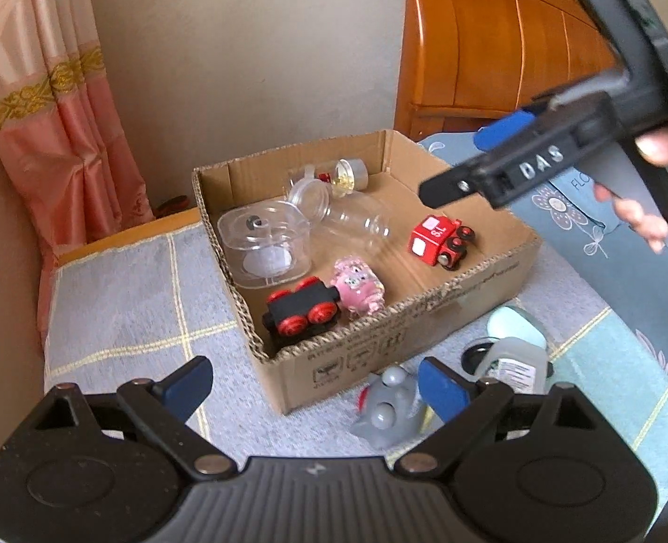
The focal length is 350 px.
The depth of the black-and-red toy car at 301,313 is 221 millimeters.
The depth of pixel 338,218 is 374 millimeters.
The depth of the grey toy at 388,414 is 203 millimeters.
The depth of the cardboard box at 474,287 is 243 millimeters.
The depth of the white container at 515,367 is 195 millimeters.
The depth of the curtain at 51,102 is 354 millimeters.
